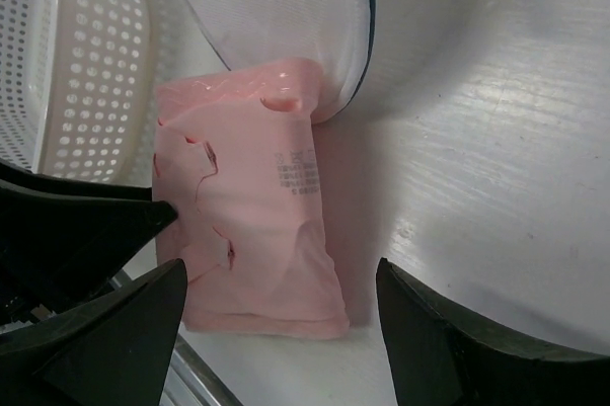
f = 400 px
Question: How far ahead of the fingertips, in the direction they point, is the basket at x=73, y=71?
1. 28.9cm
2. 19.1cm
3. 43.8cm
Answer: 2. 19.1cm

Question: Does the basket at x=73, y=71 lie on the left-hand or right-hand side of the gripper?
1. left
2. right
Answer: 1. left

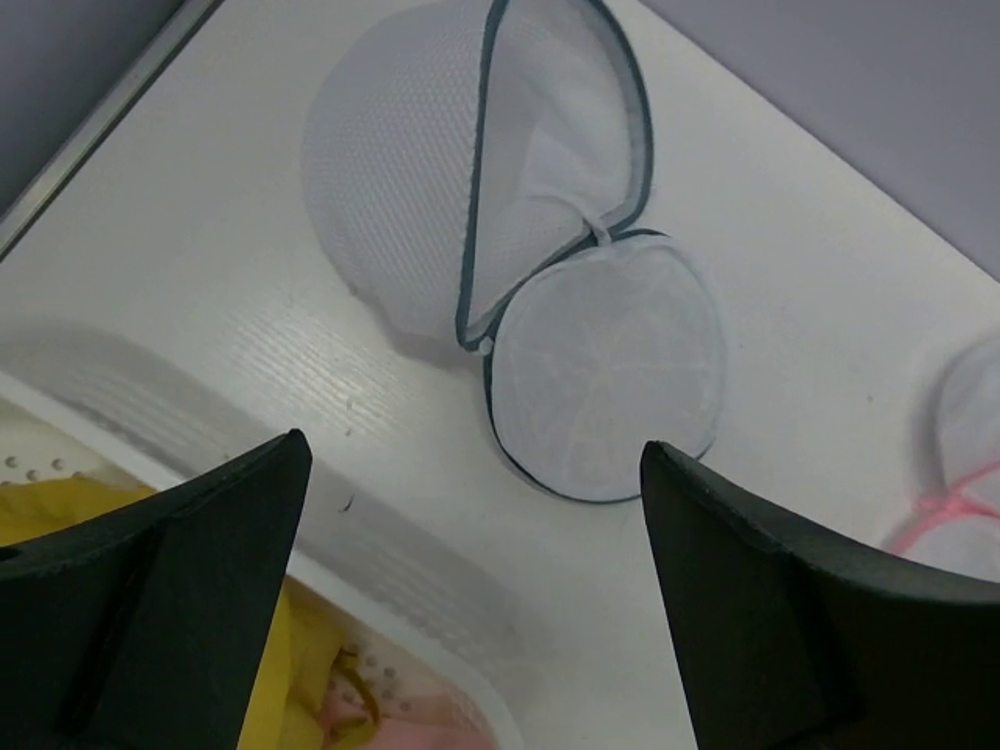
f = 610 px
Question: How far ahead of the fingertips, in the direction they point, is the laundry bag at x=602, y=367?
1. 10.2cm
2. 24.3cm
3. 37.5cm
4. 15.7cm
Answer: 4. 15.7cm

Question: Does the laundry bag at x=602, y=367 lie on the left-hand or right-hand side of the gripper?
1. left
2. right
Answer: 2. right

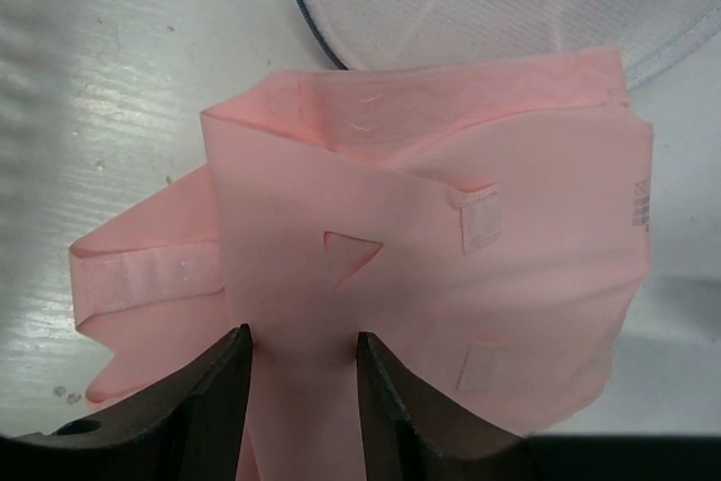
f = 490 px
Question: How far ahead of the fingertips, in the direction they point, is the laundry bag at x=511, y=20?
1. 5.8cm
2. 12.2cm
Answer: 2. 12.2cm

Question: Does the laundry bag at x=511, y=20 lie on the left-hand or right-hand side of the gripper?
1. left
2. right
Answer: 2. right

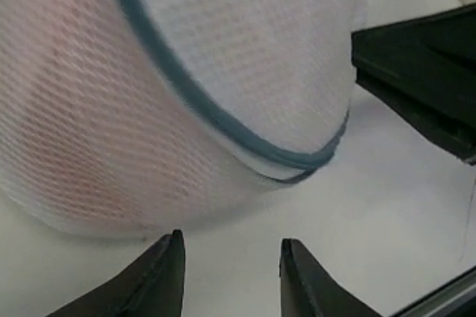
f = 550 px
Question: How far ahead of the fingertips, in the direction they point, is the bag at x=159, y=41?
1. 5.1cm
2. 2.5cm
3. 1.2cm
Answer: 1. 5.1cm

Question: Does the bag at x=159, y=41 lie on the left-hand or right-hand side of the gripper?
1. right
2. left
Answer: 2. left

